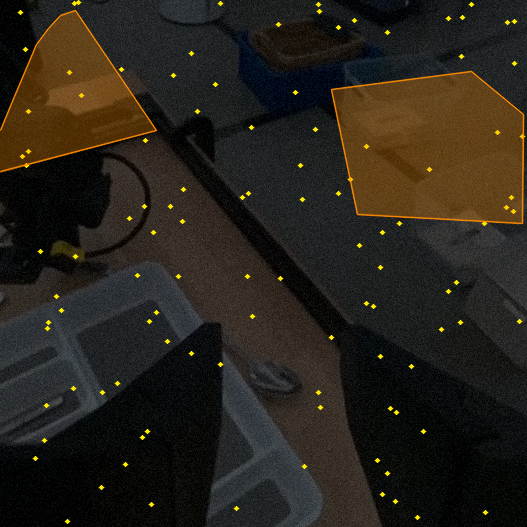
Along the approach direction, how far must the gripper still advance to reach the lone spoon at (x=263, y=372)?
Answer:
~33.6 centimeters
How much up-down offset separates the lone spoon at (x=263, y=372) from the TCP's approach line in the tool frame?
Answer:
22.0 centimeters down
